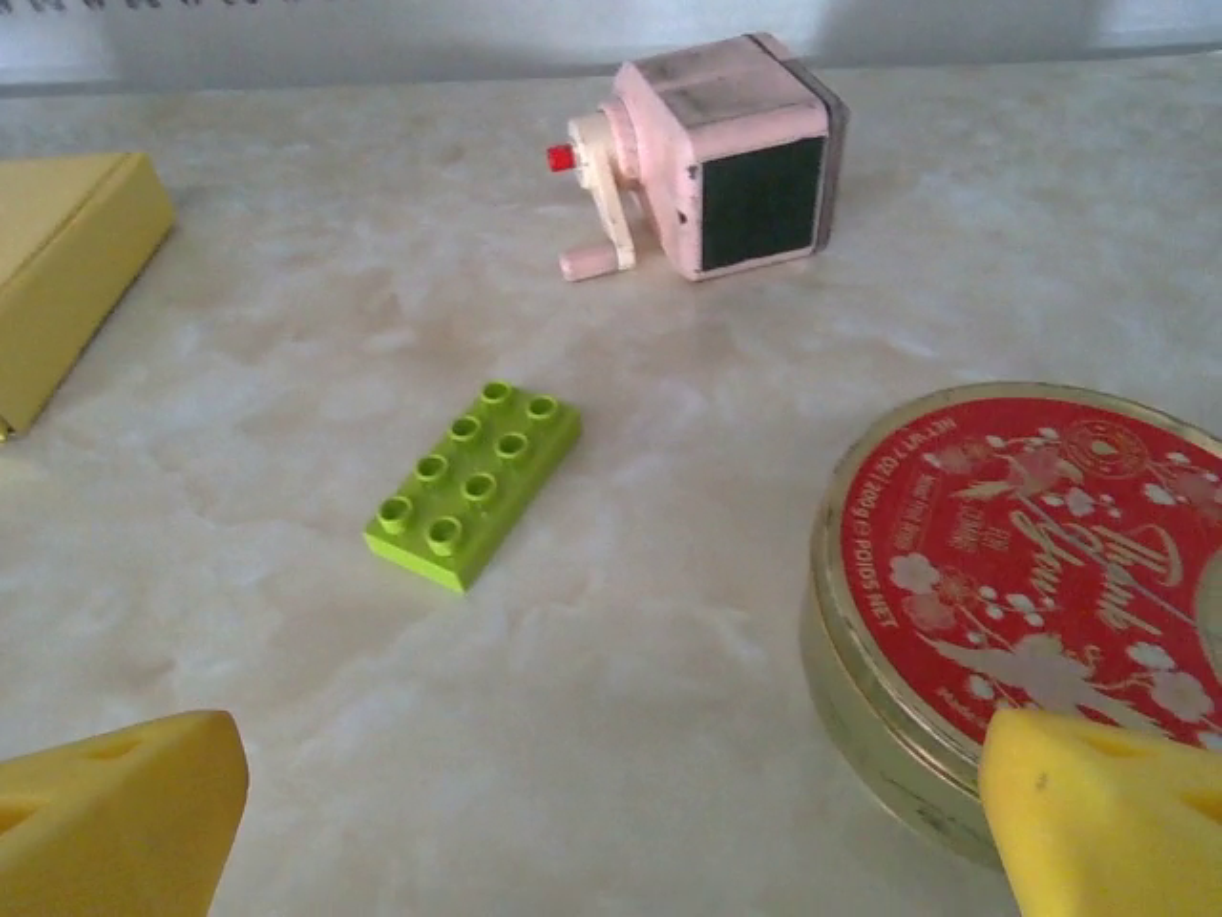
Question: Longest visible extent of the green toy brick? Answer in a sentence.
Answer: That's around 2.4 inches.

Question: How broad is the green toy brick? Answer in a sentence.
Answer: That'd be about 1.2 inches.

